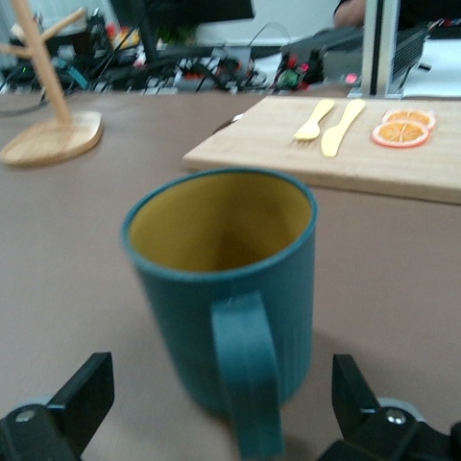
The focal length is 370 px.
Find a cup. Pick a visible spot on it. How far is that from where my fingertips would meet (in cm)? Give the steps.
Where the fingertips would meet: pixel (222, 375), depth ~ 16.4 cm
Cup: pixel (220, 240), depth ~ 20.3 cm
Ahead = object depth - fingertip depth = 20.3 - 16.4 = 3.9 cm
Right of the fingertips ~ -0.4 cm
Down from the fingertips ~ -5.9 cm
Distance = sqrt(ahead**2 + right**2 + down**2) = sqrt(3.9**2 + (-0.4)**2 + (-5.9)**2) = 7.1 cm
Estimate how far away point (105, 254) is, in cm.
31.0
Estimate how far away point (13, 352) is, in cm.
23.2
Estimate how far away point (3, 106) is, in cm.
84.9
